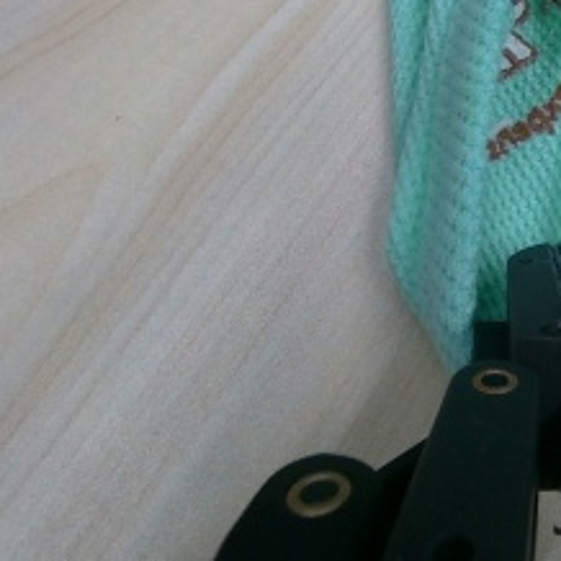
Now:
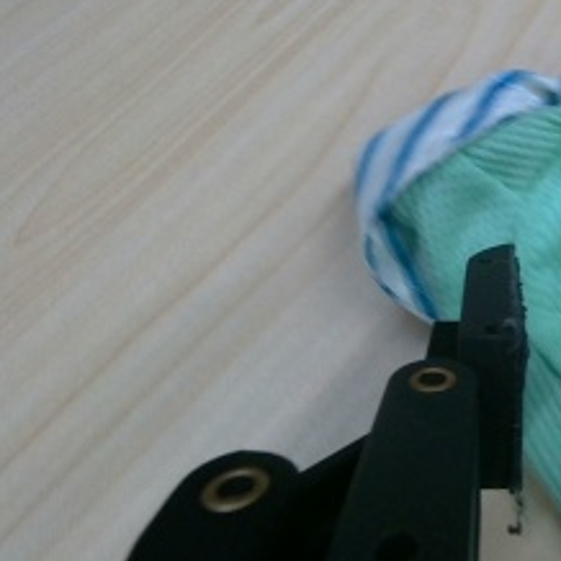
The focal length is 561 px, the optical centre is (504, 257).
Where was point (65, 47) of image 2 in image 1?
out of view
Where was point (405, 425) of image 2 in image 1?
on the gripper
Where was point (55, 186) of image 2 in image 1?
out of view
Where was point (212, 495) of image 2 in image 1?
on the gripper
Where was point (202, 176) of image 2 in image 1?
out of view
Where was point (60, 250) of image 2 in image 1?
out of view
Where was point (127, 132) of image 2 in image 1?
out of view
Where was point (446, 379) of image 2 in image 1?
on the gripper
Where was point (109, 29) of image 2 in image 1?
out of view
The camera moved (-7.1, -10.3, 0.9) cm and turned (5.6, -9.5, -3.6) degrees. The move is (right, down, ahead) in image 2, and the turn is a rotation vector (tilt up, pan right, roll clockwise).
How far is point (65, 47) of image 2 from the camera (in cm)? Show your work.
In image 1: out of view, so can't triangulate
Estimated depth ≈ 18.9 cm
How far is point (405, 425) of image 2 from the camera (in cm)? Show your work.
In image 1: it moves with the camera, so can't triangulate
Estimated depth ≈ 6.3 cm
